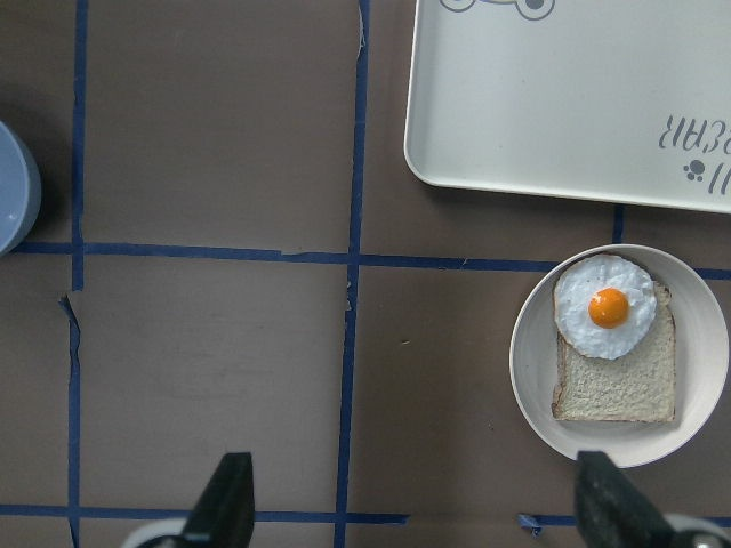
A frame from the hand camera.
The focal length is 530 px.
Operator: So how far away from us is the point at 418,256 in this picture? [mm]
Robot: Approx. 475 millimeters
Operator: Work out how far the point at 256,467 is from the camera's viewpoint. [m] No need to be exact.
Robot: Approx. 0.48 meters
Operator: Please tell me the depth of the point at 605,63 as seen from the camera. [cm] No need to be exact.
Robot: Approx. 47 centimeters
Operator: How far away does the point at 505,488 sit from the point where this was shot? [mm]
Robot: Approx. 492 millimeters
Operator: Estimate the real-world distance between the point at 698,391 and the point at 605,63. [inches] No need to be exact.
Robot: Approx. 12 inches
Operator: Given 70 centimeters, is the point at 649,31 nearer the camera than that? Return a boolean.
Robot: True
